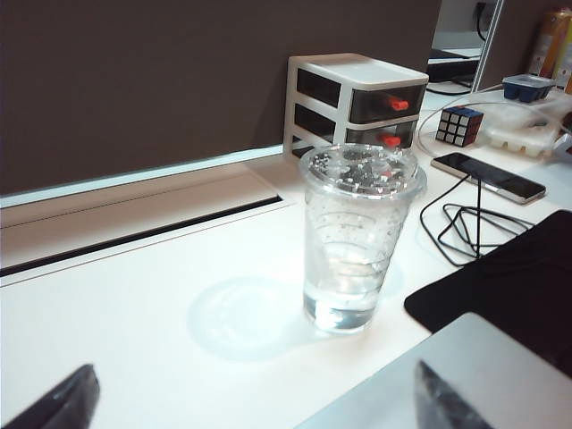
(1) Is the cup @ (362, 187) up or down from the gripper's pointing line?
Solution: Down
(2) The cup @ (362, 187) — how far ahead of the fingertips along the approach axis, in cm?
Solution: 18.7 cm
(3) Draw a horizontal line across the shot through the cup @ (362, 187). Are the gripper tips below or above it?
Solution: Below
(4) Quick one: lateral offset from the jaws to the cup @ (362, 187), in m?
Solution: Right by 0.054 m
